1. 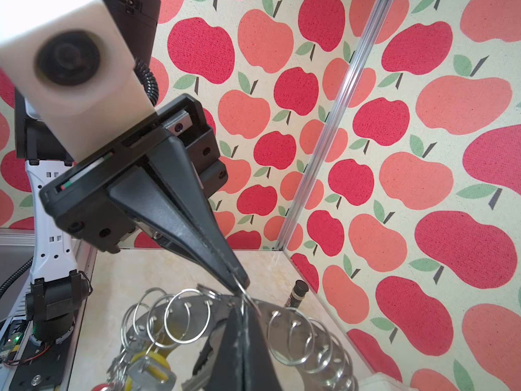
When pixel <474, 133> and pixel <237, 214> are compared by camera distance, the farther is pixel <237, 214>.
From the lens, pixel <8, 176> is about 21.6 in away.
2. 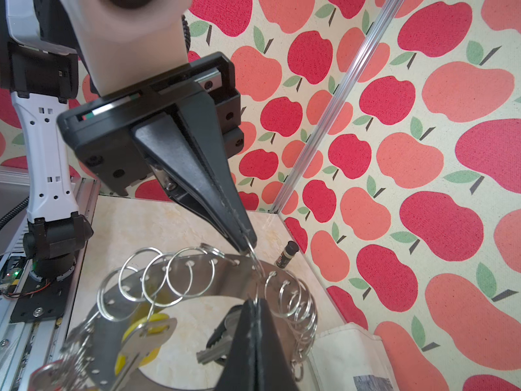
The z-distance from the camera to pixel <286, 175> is 40.2 in.
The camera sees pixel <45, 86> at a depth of 12.8 in.
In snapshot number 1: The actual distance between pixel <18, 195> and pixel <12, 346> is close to 15.0 in.
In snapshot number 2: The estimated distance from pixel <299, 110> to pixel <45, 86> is 28.3 in.
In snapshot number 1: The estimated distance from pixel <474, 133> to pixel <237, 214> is 28.3 in.
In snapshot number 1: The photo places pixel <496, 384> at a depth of 20.4 in.
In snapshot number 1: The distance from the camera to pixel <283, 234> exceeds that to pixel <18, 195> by 19.3 in.
